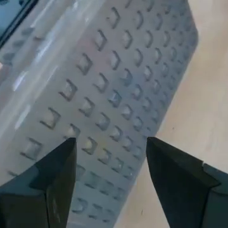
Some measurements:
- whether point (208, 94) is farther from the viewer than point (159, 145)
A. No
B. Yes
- B
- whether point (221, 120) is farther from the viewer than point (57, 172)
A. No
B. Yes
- B
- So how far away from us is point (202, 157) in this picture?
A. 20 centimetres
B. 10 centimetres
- A
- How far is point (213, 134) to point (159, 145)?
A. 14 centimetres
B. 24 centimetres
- A
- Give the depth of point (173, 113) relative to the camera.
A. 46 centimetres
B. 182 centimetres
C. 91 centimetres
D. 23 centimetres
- D
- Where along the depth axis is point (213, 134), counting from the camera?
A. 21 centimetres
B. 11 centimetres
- A
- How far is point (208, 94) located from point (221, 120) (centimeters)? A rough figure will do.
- 3 centimetres
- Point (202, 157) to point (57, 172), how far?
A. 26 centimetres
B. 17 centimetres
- B
